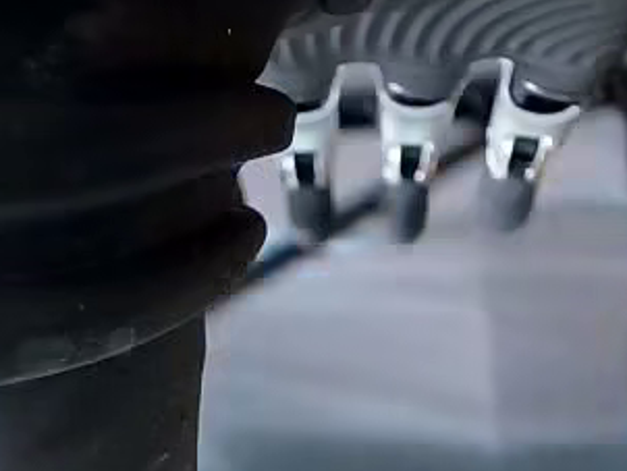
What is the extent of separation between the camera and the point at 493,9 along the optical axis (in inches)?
3.84

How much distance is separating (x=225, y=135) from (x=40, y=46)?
20mm

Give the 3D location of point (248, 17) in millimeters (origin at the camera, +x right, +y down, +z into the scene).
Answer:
(-7, -22, 66)

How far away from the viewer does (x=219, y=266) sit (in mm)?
77

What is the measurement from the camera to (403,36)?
4.00 inches

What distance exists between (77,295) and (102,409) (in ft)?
0.068

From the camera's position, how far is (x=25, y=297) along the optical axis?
0.064 meters

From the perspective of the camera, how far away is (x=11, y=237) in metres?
0.063

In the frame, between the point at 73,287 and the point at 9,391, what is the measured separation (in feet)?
0.053

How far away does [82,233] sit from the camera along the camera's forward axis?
6.6 centimetres

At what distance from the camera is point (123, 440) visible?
0.083 meters

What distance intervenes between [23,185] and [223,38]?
0.024m

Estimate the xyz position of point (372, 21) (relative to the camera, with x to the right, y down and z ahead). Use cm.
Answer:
(0.9, -3.1, 9.5)

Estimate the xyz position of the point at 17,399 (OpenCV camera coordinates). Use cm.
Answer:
(-3.5, 1.9, 7.2)

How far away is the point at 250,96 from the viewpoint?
6.9 cm

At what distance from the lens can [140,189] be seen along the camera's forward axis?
0.064 m
